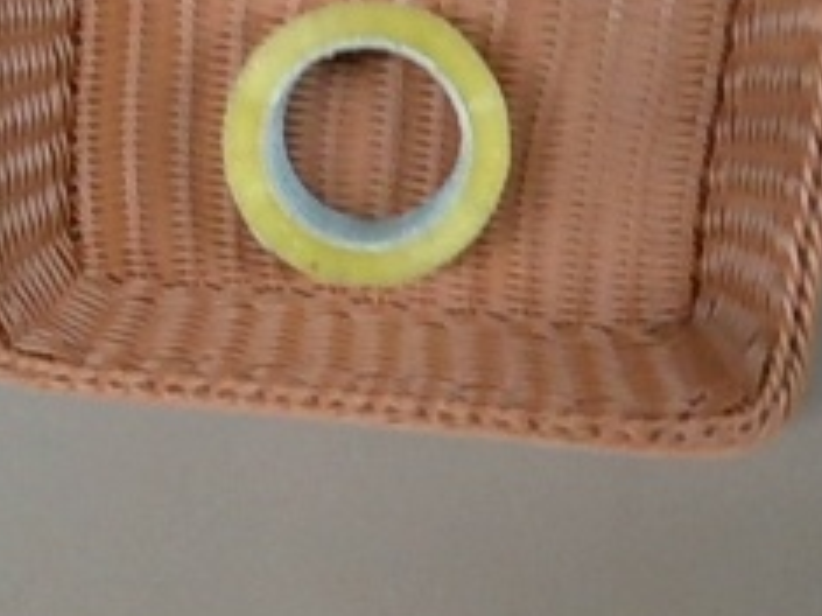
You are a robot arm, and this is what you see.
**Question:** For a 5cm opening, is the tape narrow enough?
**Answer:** nope

